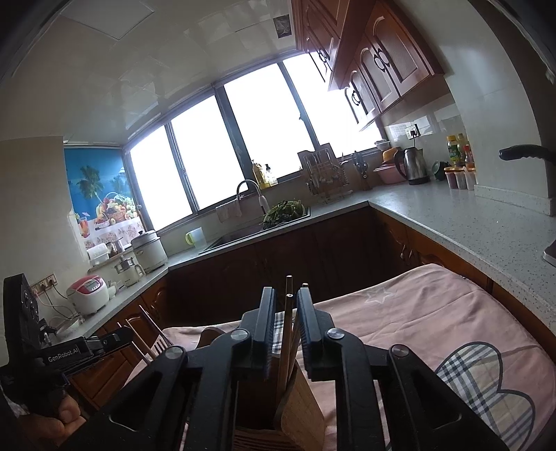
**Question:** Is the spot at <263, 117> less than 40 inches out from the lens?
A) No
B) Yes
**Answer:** A) No

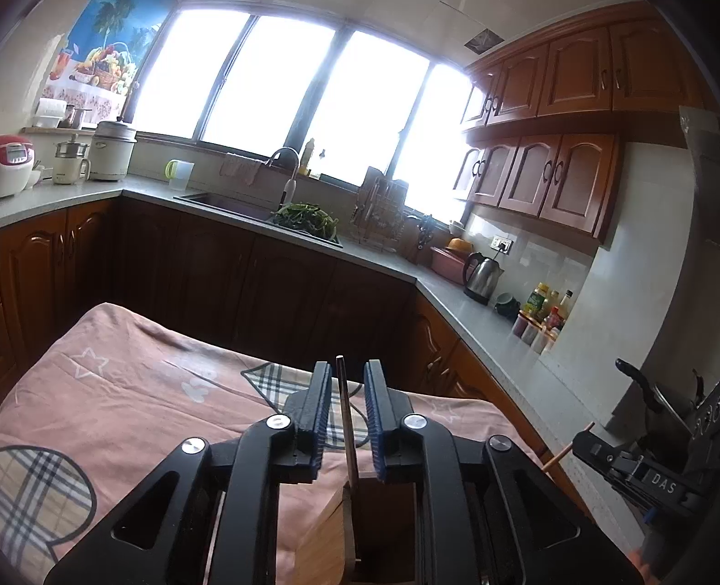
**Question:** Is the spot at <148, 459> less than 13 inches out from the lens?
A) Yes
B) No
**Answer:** A) Yes

